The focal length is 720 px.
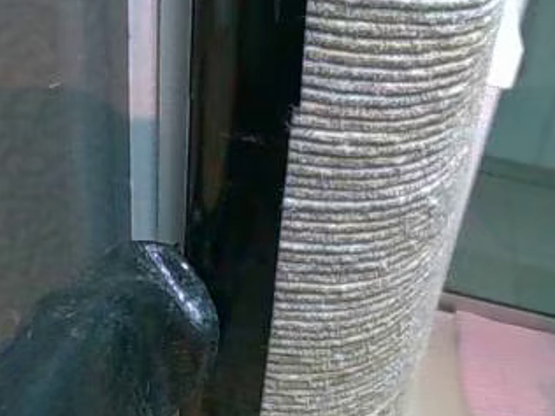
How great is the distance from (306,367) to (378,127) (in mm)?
38

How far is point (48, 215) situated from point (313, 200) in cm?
4.2

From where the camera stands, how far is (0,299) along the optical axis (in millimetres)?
118

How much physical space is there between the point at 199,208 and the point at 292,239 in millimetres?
12

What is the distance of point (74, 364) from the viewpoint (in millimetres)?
71

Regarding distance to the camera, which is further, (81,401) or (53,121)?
(53,121)

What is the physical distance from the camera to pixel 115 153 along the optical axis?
9.9 cm

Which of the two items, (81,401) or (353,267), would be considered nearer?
(81,401)

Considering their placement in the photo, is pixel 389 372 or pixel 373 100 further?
pixel 389 372

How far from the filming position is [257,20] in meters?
0.078

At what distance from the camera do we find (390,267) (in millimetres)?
100

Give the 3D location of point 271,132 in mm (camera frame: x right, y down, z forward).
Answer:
(0, -9, 84)

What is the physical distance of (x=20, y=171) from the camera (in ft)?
0.346

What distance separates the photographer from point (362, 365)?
0.354 feet

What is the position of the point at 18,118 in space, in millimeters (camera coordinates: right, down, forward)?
(-34, -12, 101)

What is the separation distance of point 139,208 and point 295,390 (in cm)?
3.5

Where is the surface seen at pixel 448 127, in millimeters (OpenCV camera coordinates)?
(23, -11, 94)

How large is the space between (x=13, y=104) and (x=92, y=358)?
43mm

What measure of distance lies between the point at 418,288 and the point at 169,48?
5.1 centimetres

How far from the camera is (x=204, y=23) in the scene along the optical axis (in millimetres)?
80

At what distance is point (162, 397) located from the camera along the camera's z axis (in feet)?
0.306
